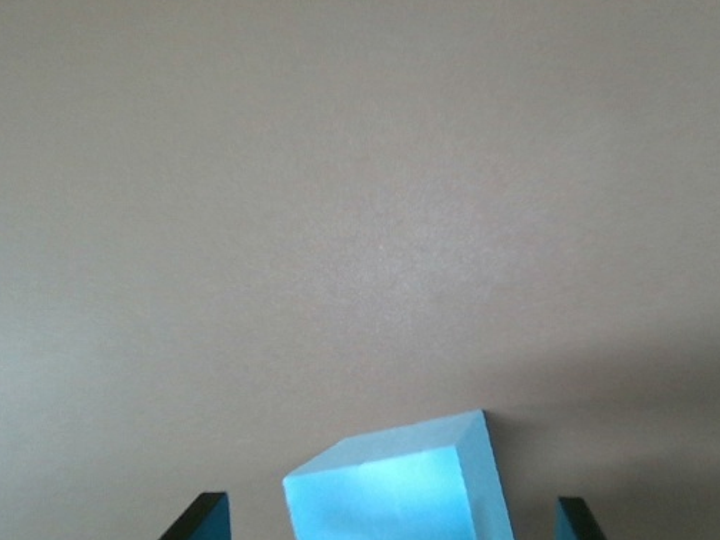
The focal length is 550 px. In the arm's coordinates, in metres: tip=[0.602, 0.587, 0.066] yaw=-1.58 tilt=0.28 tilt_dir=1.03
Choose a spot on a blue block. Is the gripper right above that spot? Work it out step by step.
Blue block: at (399, 517)
Where the gripper would land: (397, 507)
Error right in the image ≈ 0.003 m
Error up in the image ≈ -0.001 m
Image right, in the arm's axes = (cos(yaw), sin(yaw)) = (cos(-1.58), sin(-1.58)) = (-0.009, -1.000)
Image up, in the arm's axes = (-sin(yaw), cos(yaw)) = (1.000, -0.009)
Move = error right × image right + error up × image up = 0.003 × (-0.009, -1.000) + (-0.001) × (1.000, -0.009) = (-0.001, -0.003) m
Goal = tip + move = (0.602, 0.587) + (-0.001, -0.003) = (0.601, 0.584) m
Length of the move = √((-0.001)² + (-0.003)²) = 0.003 m
Lined up (within 0.02 m)? 0.003 < 0.02, so yes
